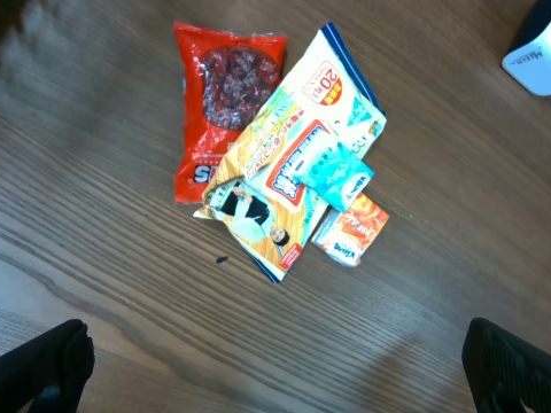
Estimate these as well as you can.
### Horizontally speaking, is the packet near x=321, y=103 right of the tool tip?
yes

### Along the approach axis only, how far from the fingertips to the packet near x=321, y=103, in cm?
28.8 centimetres

